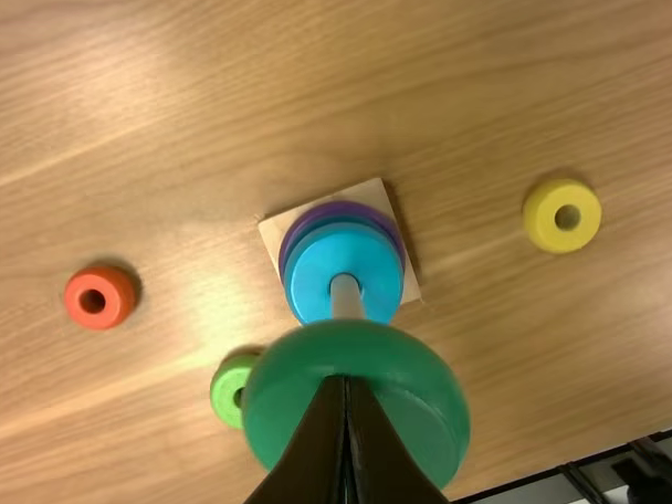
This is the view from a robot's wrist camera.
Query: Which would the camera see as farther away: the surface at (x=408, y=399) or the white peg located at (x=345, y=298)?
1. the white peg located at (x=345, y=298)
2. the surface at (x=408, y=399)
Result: 1
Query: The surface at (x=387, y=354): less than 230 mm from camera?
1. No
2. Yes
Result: 2
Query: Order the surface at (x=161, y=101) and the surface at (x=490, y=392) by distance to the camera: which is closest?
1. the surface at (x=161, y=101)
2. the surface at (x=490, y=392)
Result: 1
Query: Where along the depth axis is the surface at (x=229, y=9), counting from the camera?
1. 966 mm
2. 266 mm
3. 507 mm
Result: 2
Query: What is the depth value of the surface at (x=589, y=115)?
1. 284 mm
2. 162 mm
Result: 1
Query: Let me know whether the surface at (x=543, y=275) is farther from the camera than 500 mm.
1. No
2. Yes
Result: 1
